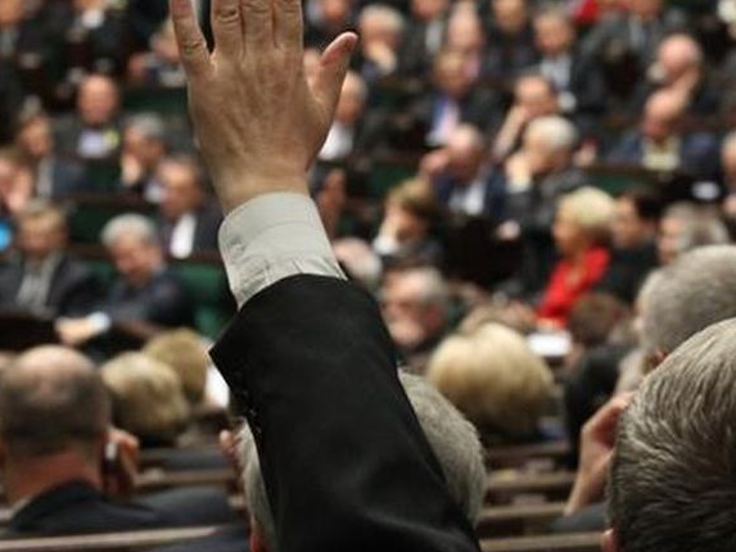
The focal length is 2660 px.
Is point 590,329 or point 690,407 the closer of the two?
point 690,407

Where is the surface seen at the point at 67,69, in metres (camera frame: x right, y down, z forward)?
(-1.94, -1.33, 17.08)

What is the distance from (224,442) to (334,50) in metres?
1.49

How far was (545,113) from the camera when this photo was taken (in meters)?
13.6

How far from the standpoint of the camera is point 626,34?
15775 mm

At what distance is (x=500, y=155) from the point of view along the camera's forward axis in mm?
13554

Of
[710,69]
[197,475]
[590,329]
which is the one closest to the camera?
[197,475]

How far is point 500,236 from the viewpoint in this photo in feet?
39.0

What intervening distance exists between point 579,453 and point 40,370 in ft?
3.74

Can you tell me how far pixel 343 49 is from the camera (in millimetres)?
1970

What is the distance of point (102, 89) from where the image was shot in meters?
15.0

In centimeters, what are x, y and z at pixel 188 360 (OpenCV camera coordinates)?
(-47, 22, 697)

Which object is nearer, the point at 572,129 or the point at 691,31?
the point at 572,129

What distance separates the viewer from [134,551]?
4.52m

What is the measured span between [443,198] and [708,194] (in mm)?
2001

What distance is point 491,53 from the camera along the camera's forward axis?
52.4 ft

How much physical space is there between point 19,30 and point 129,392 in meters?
11.7

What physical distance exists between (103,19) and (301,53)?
15676 mm

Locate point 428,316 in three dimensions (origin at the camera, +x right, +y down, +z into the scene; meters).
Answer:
(0.20, 0.14, 9.01)

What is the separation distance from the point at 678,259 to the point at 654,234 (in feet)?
21.0

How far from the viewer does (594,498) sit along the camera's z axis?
4413 mm

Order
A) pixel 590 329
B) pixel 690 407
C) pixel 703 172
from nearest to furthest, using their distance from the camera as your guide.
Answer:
1. pixel 690 407
2. pixel 590 329
3. pixel 703 172

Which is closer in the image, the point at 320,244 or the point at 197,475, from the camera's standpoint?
the point at 320,244
